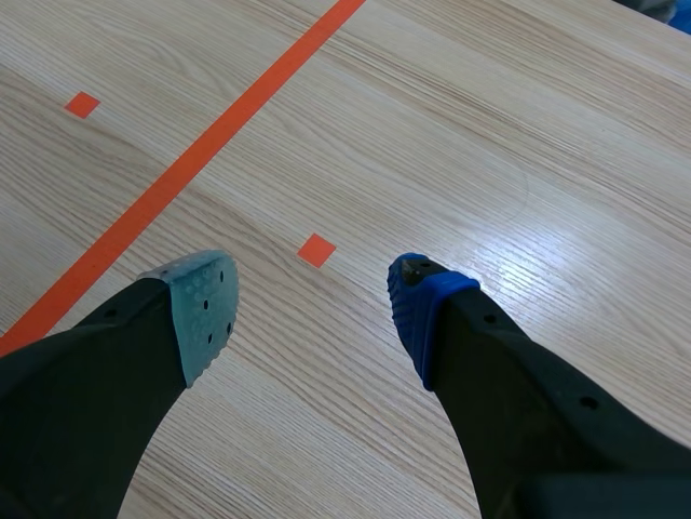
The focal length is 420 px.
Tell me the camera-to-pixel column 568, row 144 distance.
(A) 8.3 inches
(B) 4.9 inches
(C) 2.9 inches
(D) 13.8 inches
D

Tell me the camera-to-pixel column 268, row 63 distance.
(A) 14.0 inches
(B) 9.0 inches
A

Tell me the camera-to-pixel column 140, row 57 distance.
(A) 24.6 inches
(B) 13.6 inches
B

